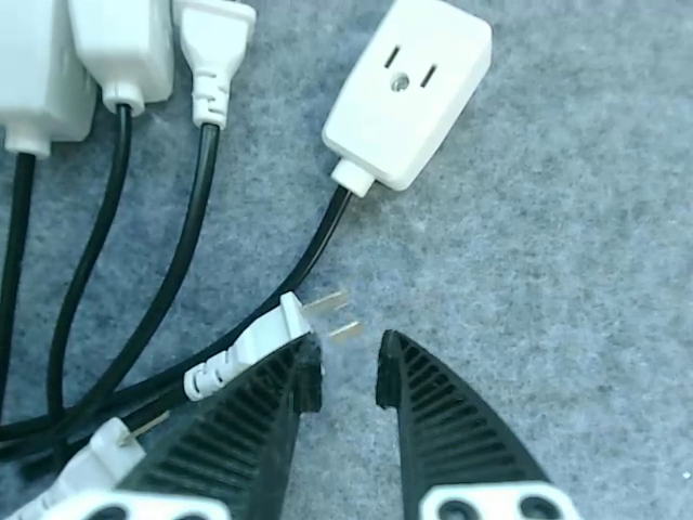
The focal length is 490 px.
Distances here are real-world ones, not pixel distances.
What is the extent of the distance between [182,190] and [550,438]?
13.1 cm

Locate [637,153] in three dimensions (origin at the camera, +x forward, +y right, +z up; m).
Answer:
(0.150, 0.085, 0.033)

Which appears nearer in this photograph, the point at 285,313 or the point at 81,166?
the point at 285,313

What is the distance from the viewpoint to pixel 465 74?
0.128m

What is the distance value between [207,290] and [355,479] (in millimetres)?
69

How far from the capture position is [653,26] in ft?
0.509

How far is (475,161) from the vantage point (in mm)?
150

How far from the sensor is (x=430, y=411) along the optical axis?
0.096 metres

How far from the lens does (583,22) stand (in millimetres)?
155

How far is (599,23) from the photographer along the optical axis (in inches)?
6.11

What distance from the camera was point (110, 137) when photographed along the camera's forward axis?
15.2 cm

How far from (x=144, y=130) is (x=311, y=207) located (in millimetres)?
57

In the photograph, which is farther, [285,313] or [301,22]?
[301,22]

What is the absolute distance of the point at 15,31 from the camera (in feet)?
0.406

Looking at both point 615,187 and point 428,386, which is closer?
point 428,386

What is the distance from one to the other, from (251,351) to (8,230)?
0.288 ft

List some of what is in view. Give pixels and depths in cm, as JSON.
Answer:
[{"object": "white outlet socket", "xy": [410, 91], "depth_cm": 13.0}, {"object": "loose two-prong plug", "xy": [284, 323], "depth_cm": 13.0}]

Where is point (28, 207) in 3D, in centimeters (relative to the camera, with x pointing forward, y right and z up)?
(14.3, -9.6, 1.5)
